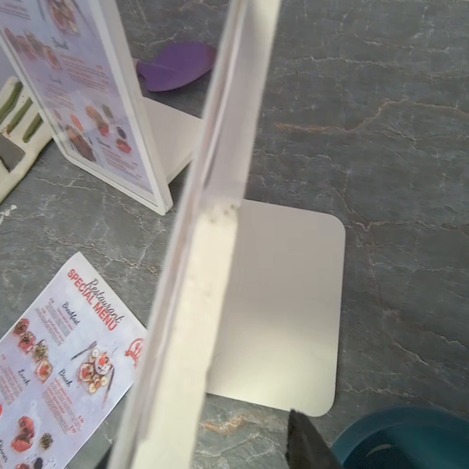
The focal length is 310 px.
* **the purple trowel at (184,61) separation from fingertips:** 38.5 centimetres
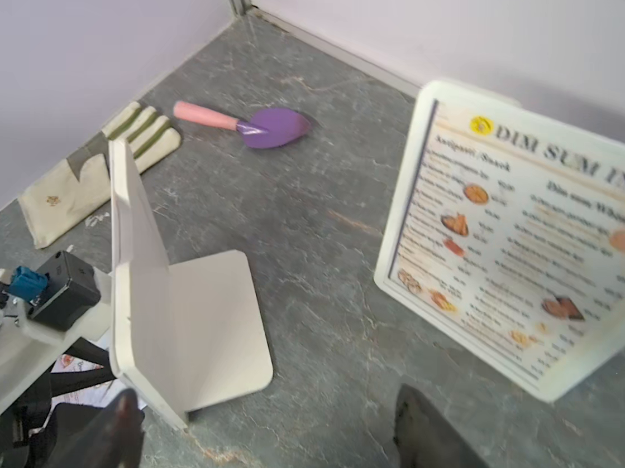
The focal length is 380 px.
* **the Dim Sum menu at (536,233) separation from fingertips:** 23.1 centimetres
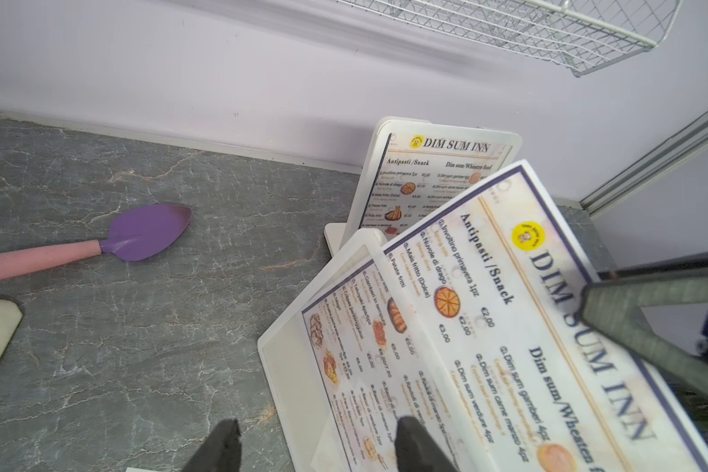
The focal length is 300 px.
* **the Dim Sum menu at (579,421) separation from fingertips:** 13.0 centimetres
